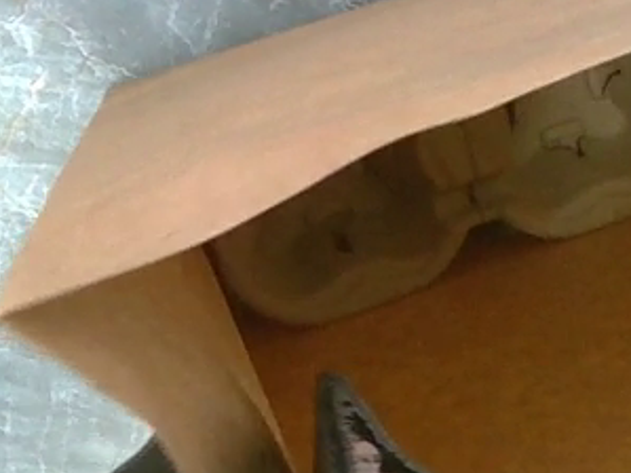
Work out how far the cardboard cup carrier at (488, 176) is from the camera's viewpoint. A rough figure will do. Maybe 40 cm.
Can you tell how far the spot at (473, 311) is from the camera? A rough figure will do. Somewhere near 35 cm.
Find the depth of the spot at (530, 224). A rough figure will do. It's roughly 40 cm from the lens.
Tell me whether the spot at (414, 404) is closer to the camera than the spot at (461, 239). yes
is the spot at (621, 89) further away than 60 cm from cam no
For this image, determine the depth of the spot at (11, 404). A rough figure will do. Around 40 cm.
